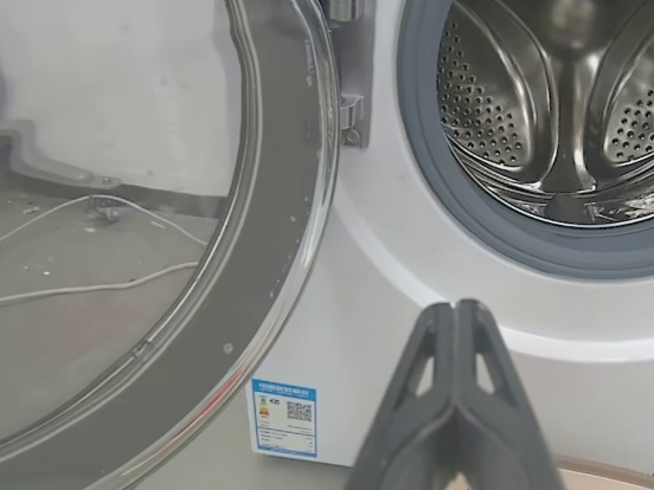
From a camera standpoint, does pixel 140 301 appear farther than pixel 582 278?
No

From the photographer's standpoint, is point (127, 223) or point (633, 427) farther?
point (633, 427)

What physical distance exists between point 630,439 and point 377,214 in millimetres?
348

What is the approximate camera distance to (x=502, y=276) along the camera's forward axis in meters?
0.507

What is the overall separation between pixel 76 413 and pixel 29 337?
48 mm

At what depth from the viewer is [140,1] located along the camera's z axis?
0.950 ft

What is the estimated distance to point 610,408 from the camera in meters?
0.524

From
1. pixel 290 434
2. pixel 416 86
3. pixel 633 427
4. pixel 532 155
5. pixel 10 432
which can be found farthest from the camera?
pixel 532 155

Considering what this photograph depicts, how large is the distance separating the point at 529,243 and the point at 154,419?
1.049 ft

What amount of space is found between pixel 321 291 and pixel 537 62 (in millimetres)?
458

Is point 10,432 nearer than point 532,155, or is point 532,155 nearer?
point 10,432

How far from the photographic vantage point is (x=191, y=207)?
13.66 inches

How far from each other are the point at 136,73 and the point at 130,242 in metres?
0.086

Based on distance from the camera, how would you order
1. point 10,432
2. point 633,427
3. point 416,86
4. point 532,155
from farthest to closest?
1. point 532,155
2. point 633,427
3. point 416,86
4. point 10,432

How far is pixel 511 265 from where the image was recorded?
1.638ft

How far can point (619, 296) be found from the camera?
1.584 ft

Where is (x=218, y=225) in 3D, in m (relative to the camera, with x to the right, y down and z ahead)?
(-0.060, -0.010, 0.358)

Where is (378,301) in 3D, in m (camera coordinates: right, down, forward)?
(0.045, 0.052, 0.535)

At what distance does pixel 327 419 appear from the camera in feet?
2.060

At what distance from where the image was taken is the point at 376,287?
528mm

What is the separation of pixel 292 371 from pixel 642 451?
374mm

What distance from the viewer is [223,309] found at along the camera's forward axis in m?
0.359

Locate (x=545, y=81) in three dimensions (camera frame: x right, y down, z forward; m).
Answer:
(0.292, -0.226, 0.767)
